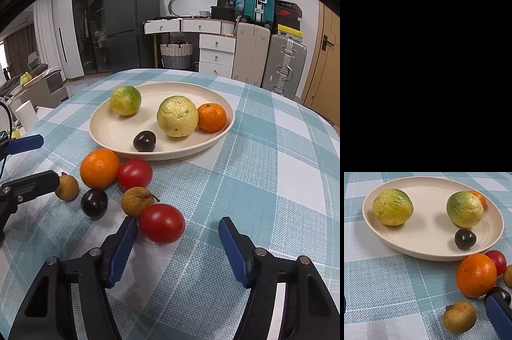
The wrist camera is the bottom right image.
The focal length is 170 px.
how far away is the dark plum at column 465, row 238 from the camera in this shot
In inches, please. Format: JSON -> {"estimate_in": 8.6}
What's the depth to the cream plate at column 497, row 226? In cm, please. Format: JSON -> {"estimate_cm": 24.9}
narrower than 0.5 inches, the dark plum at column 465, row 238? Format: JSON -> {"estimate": false}
